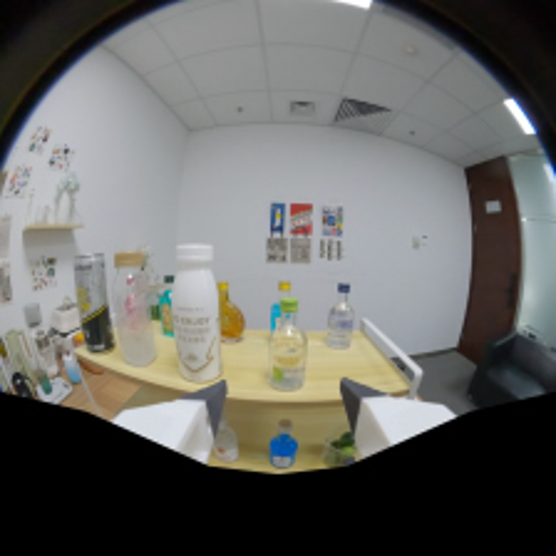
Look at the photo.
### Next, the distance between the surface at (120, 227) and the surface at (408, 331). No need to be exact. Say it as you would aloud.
two thousand eight hundred thirty-nine millimetres

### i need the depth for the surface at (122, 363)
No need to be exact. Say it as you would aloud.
two hundred fifteen millimetres

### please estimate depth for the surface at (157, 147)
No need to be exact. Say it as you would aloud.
one thousand three hundred sixty-seven millimetres

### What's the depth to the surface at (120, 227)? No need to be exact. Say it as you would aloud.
one thousand one hundred thirty-two millimetres

